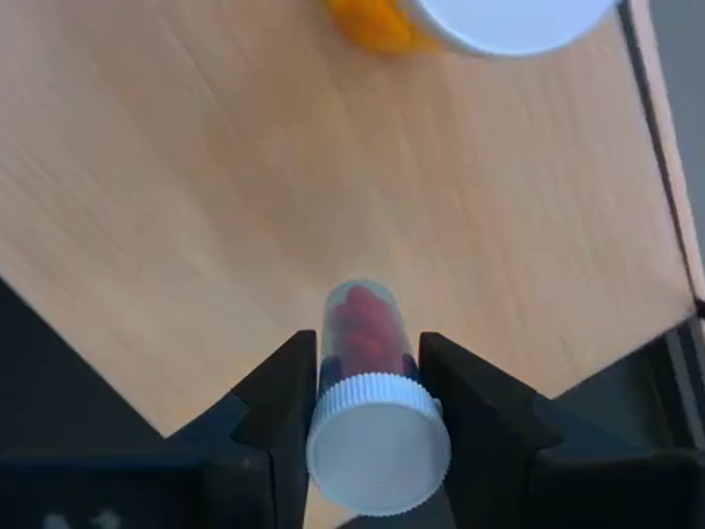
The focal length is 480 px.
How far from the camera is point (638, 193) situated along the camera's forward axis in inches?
7.08

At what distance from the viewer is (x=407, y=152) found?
156 mm

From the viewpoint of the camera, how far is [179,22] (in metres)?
0.126

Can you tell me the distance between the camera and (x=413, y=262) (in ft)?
0.565

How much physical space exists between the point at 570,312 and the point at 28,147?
0.201m

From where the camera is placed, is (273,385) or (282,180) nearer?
(273,385)

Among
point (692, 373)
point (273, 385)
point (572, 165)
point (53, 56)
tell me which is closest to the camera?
point (273, 385)

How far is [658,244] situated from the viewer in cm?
19.3

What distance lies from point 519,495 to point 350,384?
1.17 inches

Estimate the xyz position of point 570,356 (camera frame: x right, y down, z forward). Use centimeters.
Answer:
(9.2, 3.9, 20.6)

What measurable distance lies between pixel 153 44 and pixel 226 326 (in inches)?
3.53

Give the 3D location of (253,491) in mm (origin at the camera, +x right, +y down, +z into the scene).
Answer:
(-10, 23, 47)

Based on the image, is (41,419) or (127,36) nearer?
(127,36)

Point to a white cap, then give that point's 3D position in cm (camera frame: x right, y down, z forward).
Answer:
(364, 384), at (0.2, 2.0, 7.8)

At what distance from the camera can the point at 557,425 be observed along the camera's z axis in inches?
2.58

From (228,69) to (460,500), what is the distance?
0.121 m

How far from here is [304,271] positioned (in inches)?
6.35

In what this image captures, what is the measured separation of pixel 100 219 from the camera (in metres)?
0.141
